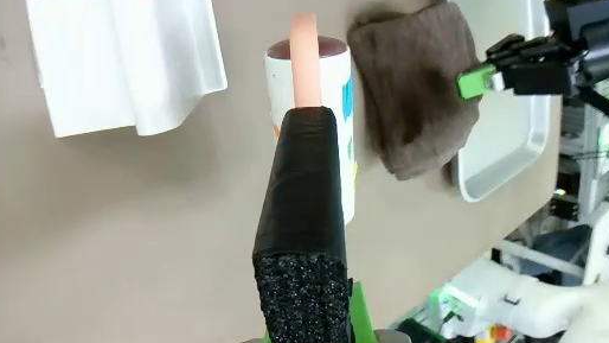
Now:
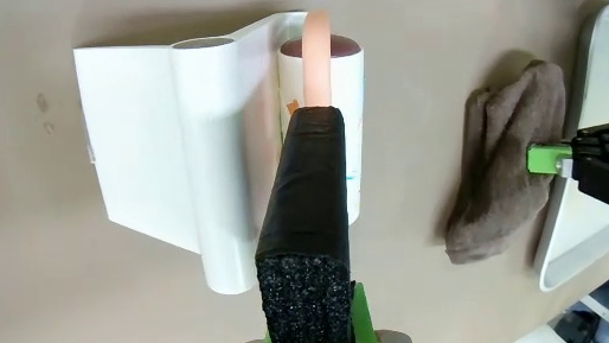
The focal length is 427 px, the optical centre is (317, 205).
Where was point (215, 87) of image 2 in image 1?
out of view
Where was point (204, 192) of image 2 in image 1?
[129, 42]
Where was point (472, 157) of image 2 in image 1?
[358, 69]
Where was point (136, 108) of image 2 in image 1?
[76, 19]
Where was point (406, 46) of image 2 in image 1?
out of view
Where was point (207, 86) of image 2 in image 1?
out of view
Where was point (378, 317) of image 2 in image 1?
hidden
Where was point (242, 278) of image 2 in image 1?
[164, 114]
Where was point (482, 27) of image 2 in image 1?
out of view
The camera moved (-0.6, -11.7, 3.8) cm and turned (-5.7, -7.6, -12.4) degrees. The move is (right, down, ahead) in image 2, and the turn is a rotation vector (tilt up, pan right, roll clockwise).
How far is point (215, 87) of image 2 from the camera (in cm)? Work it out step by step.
Match in image 1: out of view, so can't triangulate
Depth ~ 14.0 cm
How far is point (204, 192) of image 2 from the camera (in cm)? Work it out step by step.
Match in image 1: (129, 42)
Lens distortion: too large to triangulate
Depth ~ 16.1 cm
